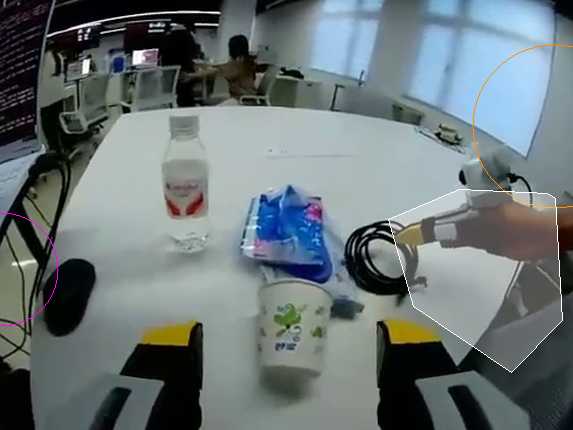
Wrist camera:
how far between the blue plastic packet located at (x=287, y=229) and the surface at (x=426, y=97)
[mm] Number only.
2940
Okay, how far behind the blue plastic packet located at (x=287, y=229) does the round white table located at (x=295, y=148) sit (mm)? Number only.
375
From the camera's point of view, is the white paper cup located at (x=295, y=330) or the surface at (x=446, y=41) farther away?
surface at (x=446, y=41)
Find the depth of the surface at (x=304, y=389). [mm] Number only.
183
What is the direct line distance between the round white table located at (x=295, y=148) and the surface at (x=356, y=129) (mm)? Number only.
497
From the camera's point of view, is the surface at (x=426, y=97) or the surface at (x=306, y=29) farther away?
surface at (x=306, y=29)
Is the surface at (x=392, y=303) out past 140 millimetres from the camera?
Yep
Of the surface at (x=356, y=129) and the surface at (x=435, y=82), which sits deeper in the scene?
surface at (x=435, y=82)
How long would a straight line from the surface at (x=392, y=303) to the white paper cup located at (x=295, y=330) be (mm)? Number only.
162
